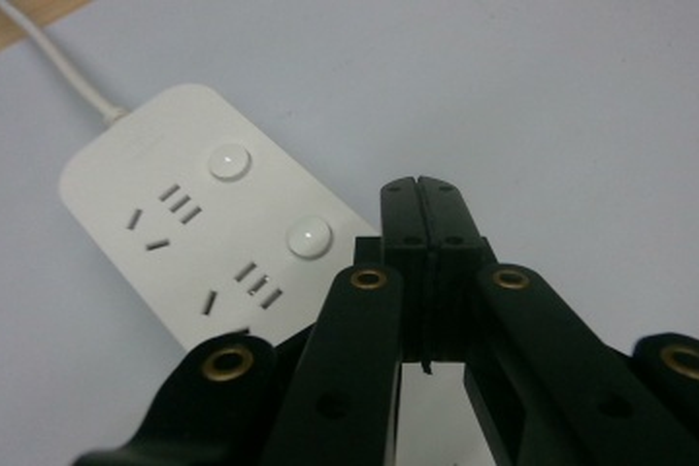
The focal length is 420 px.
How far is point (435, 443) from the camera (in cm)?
11.6
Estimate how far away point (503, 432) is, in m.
0.069
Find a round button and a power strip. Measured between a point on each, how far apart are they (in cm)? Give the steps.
Round button: pixel (309, 232), depth ≈ 13.9 cm
Power strip: pixel (224, 232), depth ≈ 14.1 cm
Gap across the image ≈ 2.9 cm
Depth gap = 14.1 - 13.9 = 0.2 cm
Distance = sqrt(gap across the image^2 + depth gap^2) = sqrt(2.9^2 + 0.2^2) = 2.9 cm
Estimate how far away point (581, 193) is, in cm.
17.7
